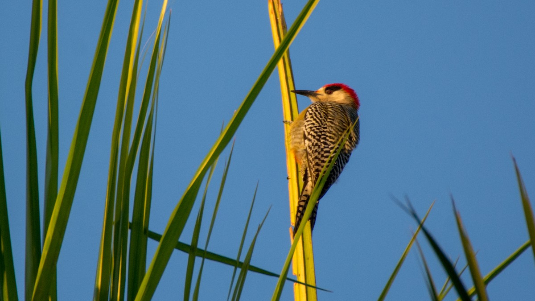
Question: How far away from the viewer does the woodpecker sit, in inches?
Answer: 43 inches.

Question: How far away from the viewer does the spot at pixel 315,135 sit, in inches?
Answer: 43 inches.

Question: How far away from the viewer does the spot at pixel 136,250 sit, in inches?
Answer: 23 inches.

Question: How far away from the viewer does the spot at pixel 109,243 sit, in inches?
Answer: 23 inches.

